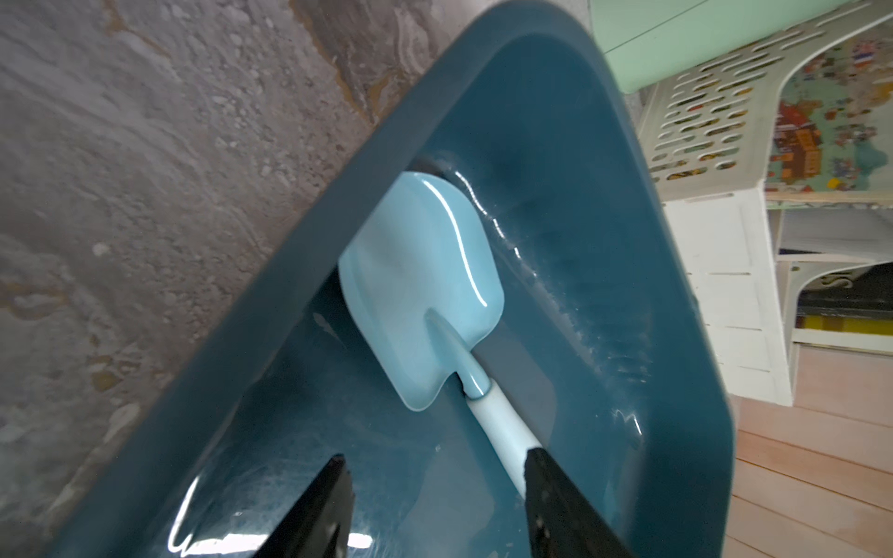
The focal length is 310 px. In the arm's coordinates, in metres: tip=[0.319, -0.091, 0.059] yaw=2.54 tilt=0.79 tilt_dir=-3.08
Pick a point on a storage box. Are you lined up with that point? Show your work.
Storage box: pixel (603, 217)
Spot straight below the gripper: (370, 412)
Offset right in the image ≈ 0.089 m
Offset up in the image ≈ 0.078 m
Image right, in the arm's axes = (cos(yaw), sin(yaw)) = (cos(2.54), sin(2.54)) = (-0.824, 0.566)
Image up, in the arm's axes = (-sin(yaw), cos(yaw)) = (-0.566, -0.824)
Move = offset right × image right + offset up × image up = 0.089 × (-0.824, 0.566) + 0.078 × (-0.566, -0.824) = (-0.117, -0.014) m
Target = tip + move = (0.319, -0.091) + (-0.117, -0.014) = (0.202, -0.105) m
Distance to move = √((-0.117)² + (-0.014)²) = 0.118 m
Lined up (within 0.02 m)? 0.118 ≥ 0.02, so no
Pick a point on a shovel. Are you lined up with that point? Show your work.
Shovel: pixel (421, 288)
Spot straight below the gripper: (370, 412)
Offset right in the image ≈ 0.023 m
Offset up in the image ≈ 0.048 m
Image right, in the arm's axes = (cos(yaw), sin(yaw)) = (cos(2.54), sin(2.54)) = (-0.824, 0.566)
Image up, in the arm's axes = (-sin(yaw), cos(yaw)) = (-0.566, -0.824)
Move = offset right × image right + offset up × image up = 0.023 × (-0.824, 0.566) + 0.048 × (-0.566, -0.824) = (-0.046, -0.027) m
Target = tip + move = (0.319, -0.091) + (-0.046, -0.027) = (0.273, -0.118) m
Distance to move = √((-0.046)² + (-0.027)²) = 0.053 m
Lined up (within 0.02 m)? 0.053 ≥ 0.02, so no
